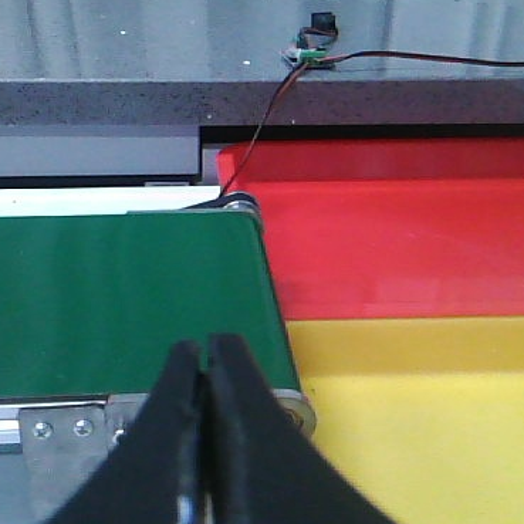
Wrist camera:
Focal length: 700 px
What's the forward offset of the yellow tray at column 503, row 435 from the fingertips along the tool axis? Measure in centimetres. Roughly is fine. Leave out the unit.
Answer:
18
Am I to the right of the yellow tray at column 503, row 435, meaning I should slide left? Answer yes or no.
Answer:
no
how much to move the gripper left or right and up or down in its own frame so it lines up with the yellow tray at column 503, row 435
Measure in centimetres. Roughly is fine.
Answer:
right 14 and down 16
